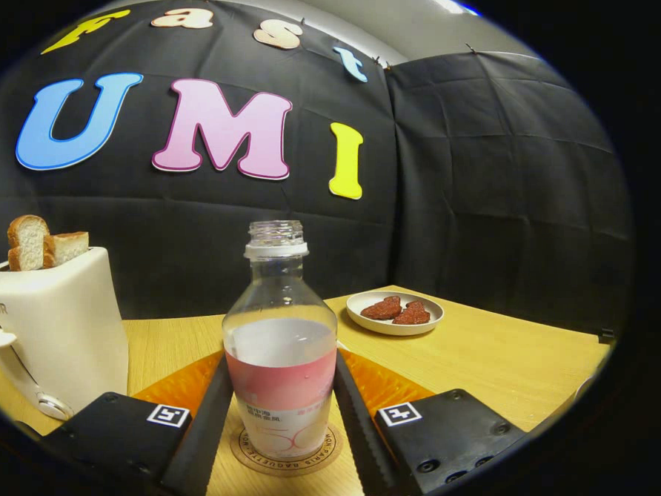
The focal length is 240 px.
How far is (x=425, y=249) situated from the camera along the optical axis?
1.031 m

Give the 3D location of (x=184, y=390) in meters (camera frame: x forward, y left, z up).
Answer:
(0.077, 0.063, -0.075)

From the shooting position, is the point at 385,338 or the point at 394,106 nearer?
the point at 385,338

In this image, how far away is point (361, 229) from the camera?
884mm

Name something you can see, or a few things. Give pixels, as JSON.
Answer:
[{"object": "round cork coaster", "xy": [254, 455]}, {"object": "white toaster", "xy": [51, 333]}, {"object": "clear plastic bottle", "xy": [281, 347]}, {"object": "small white plate", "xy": [359, 313]}, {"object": "wooden table", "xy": [510, 354]}]

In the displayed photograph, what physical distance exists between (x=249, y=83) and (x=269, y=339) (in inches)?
28.93

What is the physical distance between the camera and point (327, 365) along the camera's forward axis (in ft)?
0.353

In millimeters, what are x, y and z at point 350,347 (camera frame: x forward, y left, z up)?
(357, -37, -180)

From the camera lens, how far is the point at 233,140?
1.640 feet

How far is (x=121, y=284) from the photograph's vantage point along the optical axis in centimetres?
34.6

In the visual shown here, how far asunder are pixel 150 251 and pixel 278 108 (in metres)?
0.556

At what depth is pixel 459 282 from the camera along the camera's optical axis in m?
0.939

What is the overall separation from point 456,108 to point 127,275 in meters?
1.451

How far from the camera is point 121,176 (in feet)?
1.074

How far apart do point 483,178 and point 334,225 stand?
716 millimetres

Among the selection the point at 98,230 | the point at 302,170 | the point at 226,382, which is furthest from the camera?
the point at 302,170

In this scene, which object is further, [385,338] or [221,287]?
[221,287]

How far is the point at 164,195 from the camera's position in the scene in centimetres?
40.2
